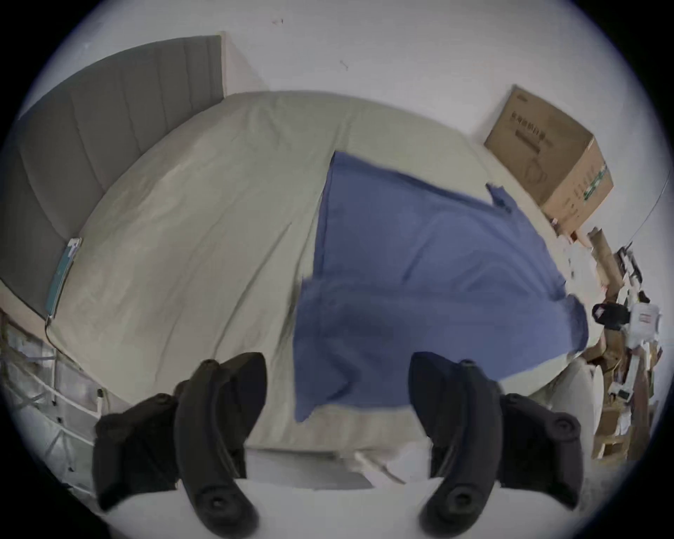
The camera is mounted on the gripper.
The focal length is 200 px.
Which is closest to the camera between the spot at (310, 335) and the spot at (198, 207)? the spot at (310, 335)
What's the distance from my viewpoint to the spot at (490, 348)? 18.1 centimetres
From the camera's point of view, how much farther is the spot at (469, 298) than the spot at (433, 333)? 2.9 centimetres
